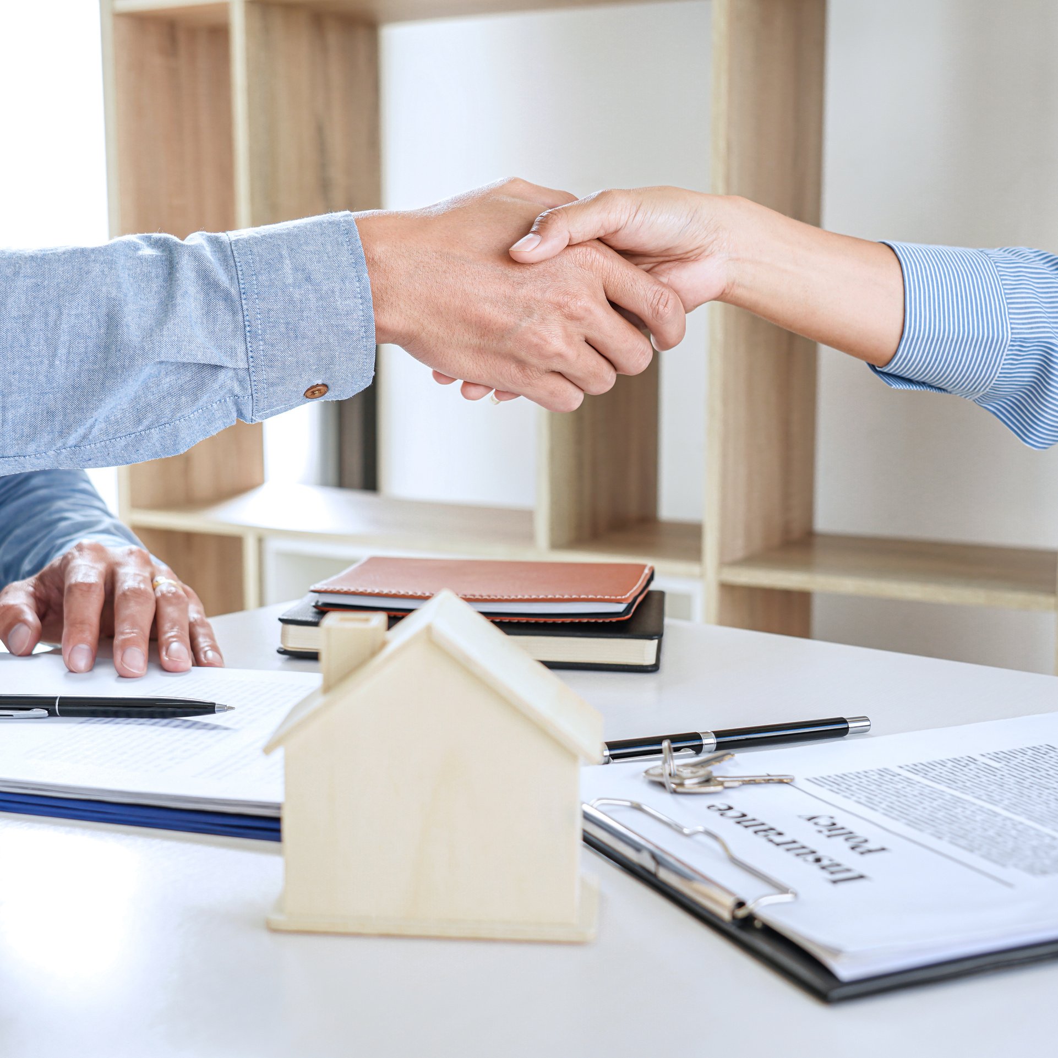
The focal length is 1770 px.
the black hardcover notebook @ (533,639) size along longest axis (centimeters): 20.8
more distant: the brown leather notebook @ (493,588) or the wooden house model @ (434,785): brown leather notebook
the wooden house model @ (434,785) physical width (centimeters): 11.9
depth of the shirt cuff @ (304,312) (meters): 0.910
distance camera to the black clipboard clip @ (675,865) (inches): 26.7
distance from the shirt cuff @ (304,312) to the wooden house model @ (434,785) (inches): 13.7
